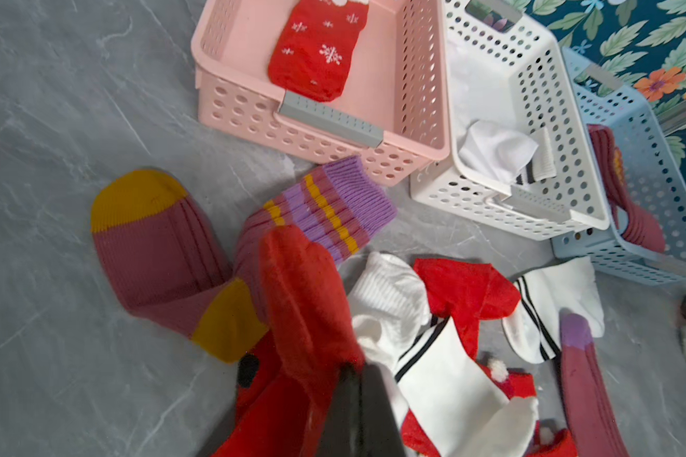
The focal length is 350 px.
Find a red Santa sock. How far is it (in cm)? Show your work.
Pixel: (312, 55)
Endpoints: (299, 0), (365, 25)
Span in pixels = √((365 − 299)² + (25 − 0)²) = 71 px
True span ≈ 8.1 cm
Depth = focal length × true span ÷ span in pixels = 350 × 8.1 ÷ 71 = 39.9 cm
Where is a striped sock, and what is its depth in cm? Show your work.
Pixel: (163, 260)
Endpoints: (116, 180), (222, 359)
Span in pixels = √((222 − 116)² + (359 − 180)²) = 208 px
True span ≈ 13.7 cm
Depth = focal length × true span ÷ span in pixels = 350 × 13.7 ÷ 208 = 23.1 cm
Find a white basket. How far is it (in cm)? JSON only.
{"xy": [519, 91], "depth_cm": 53.5}
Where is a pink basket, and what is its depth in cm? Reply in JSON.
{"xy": [391, 98], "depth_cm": 41.5}
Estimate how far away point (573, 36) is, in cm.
60.3
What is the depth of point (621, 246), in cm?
37.2
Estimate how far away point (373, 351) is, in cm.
24.3
